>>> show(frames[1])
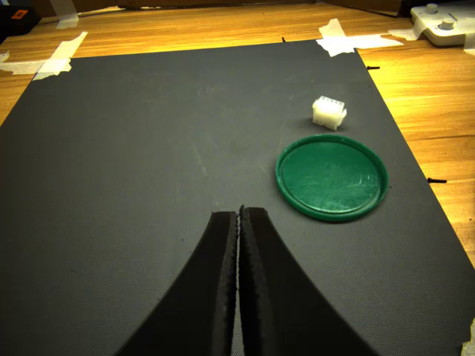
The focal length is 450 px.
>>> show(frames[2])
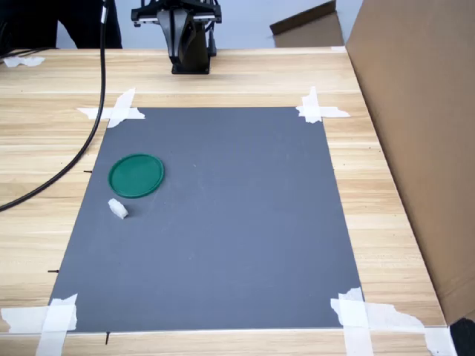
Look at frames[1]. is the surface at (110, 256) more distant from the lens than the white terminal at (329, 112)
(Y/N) N.
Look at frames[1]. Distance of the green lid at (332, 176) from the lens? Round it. Around 33 cm.
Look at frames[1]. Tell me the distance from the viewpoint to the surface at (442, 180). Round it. Around 33 cm.
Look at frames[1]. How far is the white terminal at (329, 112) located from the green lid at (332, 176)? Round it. Around 6 cm.
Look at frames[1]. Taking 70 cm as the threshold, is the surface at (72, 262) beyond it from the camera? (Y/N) N.
